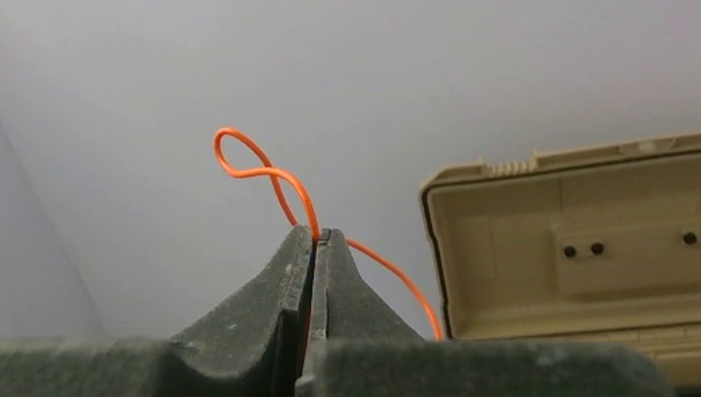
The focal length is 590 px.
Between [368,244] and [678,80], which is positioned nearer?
[678,80]

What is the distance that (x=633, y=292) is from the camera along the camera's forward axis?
2.216ft

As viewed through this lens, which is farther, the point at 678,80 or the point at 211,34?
the point at 211,34

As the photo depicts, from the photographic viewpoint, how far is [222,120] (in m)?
0.787

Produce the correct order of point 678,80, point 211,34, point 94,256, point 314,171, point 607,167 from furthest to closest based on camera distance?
point 94,256 → point 314,171 → point 211,34 → point 678,80 → point 607,167

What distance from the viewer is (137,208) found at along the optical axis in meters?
0.911

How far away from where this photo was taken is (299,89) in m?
0.732

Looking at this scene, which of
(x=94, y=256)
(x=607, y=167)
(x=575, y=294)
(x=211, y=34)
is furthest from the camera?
(x=94, y=256)

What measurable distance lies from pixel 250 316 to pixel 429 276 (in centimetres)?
74.1

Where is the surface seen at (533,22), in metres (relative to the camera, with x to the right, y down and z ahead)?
(0.195, -0.189, 0.624)

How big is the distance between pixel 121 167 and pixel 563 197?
625 mm

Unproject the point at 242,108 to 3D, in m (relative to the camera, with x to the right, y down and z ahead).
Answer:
(-0.143, -0.119, 0.769)

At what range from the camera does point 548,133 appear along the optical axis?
677 millimetres

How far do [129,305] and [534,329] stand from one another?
68.6 cm

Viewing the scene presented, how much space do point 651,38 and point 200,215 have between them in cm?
63.3

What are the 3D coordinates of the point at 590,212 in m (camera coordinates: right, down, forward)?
(0.257, 0.015, 0.638)

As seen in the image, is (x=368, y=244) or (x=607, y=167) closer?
(x=607, y=167)

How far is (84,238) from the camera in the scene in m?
0.984

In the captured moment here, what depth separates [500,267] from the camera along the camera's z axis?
2.264ft

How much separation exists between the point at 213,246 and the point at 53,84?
333 mm

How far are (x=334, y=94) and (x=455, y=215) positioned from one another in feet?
0.699

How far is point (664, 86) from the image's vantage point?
0.624 meters

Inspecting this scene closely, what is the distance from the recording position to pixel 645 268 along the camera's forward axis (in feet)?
2.141
